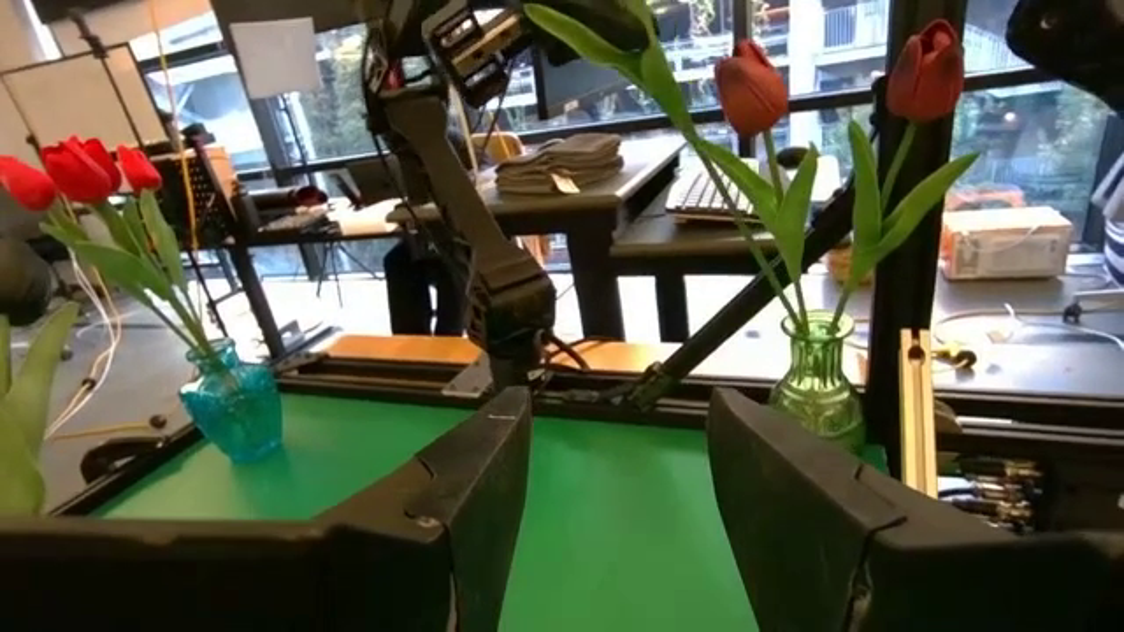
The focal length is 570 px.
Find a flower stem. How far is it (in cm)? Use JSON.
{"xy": [910, 129], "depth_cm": 32.3}
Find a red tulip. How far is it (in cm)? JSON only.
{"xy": [926, 78], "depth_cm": 29.5}
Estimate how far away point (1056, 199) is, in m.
2.686
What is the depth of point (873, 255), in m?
0.360
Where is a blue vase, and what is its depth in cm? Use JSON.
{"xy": [232, 401], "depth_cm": 57.9}
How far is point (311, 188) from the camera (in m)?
2.552
